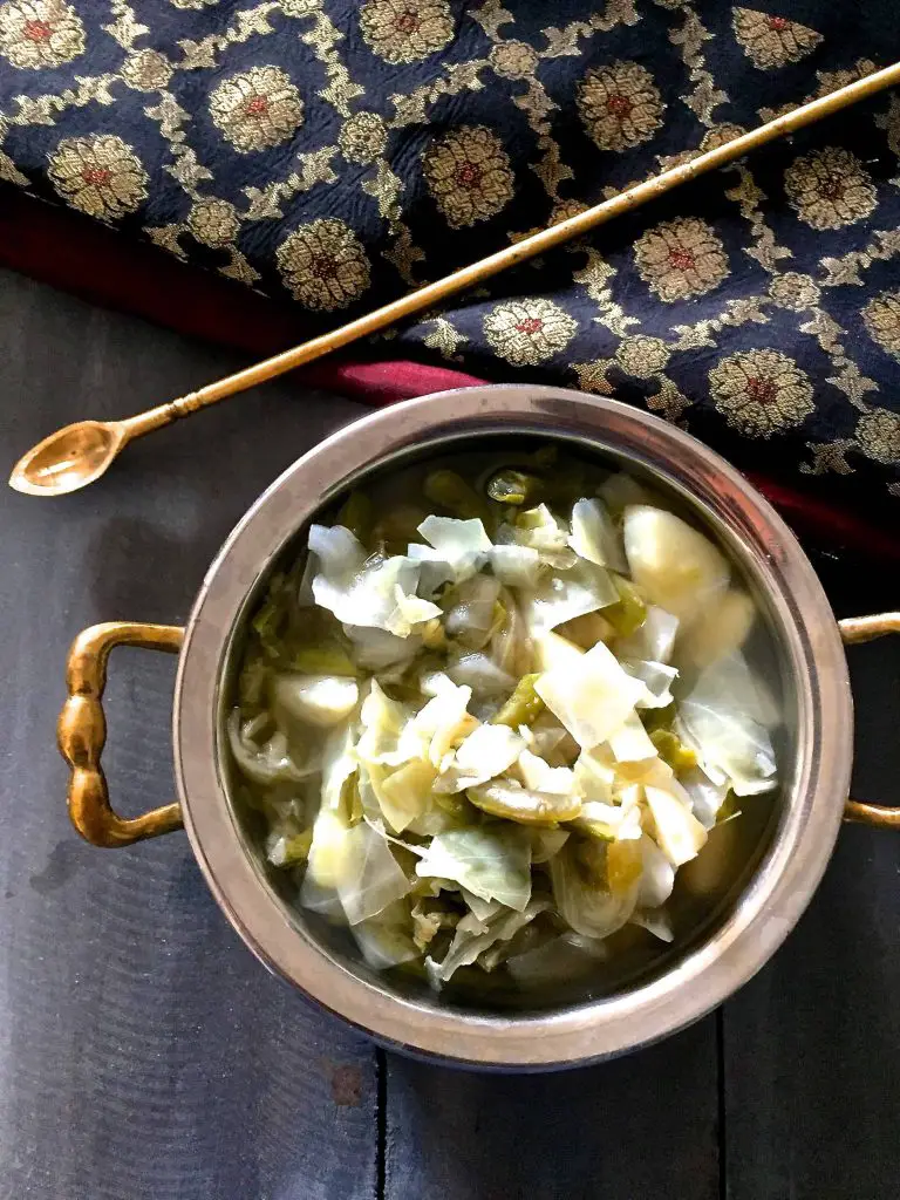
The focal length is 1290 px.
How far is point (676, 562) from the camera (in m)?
0.27
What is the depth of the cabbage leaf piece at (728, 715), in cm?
27.1
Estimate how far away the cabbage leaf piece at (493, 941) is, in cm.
25.5
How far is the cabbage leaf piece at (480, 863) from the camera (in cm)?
25.1
